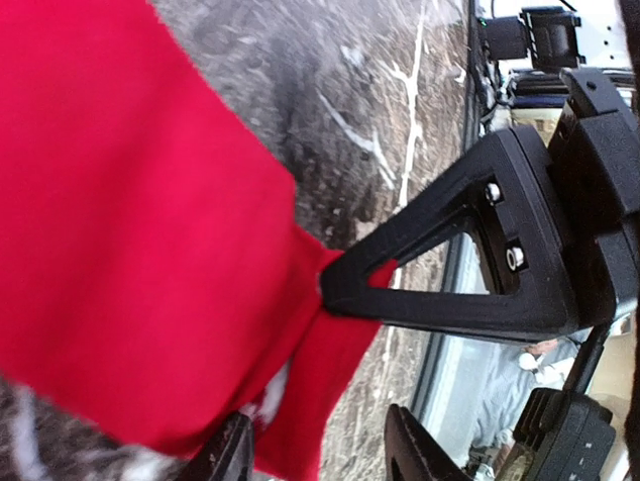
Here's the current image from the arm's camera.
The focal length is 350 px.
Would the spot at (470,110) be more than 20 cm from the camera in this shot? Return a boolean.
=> true
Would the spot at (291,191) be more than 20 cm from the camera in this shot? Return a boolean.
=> false
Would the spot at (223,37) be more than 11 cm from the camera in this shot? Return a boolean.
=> false
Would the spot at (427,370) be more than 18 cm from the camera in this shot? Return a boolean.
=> true
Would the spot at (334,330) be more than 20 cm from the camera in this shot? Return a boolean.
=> false
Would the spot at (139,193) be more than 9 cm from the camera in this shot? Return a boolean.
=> false
